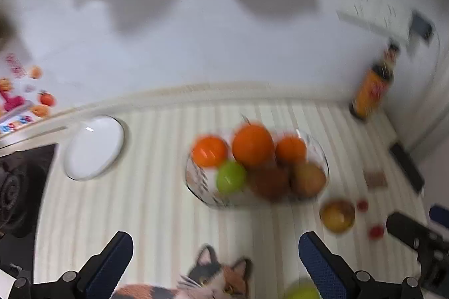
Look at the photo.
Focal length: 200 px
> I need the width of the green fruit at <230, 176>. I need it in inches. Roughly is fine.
About 2 inches across.
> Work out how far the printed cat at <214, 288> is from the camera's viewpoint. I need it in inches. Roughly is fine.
About 12 inches from the camera.
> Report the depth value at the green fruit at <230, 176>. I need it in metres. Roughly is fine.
0.33 metres, roughly.
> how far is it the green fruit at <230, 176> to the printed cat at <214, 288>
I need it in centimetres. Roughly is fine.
Best guess: 19 centimetres.
